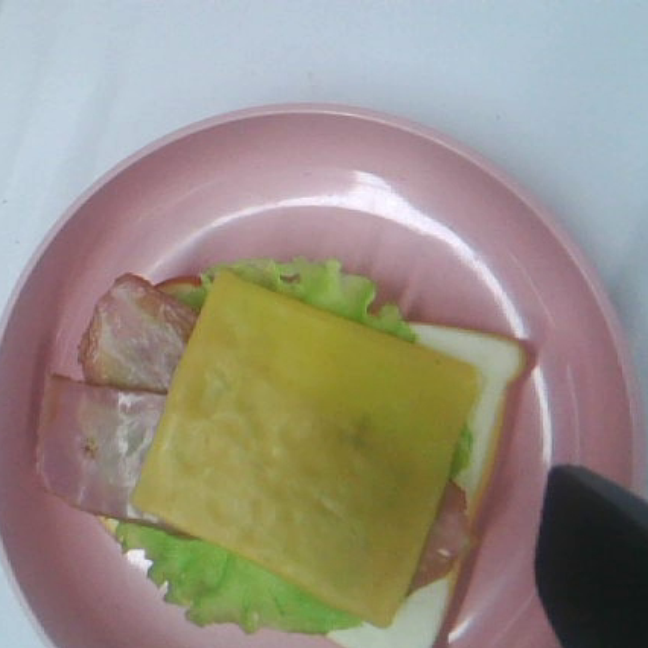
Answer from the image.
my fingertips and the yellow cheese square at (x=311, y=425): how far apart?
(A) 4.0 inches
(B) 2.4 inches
(A) 4.0 inches
